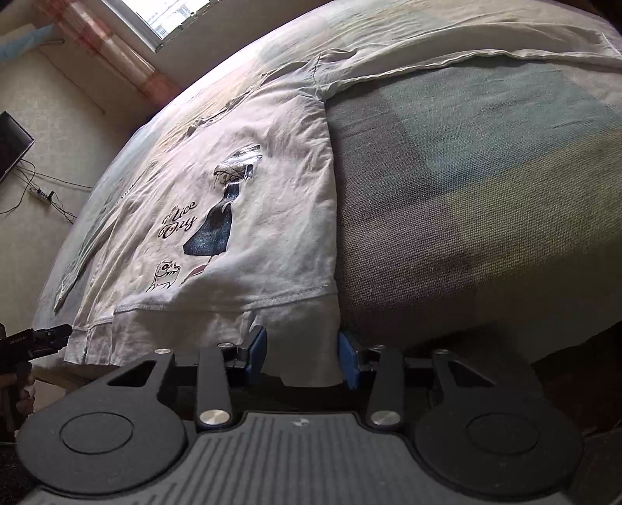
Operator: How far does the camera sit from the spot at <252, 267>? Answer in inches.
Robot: 7.7
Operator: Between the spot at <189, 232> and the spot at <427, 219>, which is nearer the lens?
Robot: spot at <427, 219>
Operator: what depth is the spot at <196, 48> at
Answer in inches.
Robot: 75.7
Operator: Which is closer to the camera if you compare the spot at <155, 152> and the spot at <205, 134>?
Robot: spot at <205, 134>
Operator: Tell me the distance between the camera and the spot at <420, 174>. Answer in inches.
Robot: 6.6
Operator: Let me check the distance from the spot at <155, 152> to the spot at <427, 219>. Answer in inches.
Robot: 28.5
